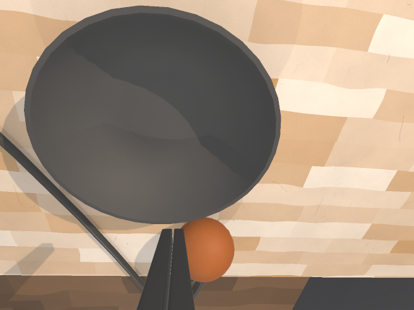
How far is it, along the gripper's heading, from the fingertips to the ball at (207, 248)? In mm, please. 71 mm
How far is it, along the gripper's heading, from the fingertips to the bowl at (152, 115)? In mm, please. 105 mm
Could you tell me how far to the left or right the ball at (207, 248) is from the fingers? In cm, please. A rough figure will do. right 2 cm
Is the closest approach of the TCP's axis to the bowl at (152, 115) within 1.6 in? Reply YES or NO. YES
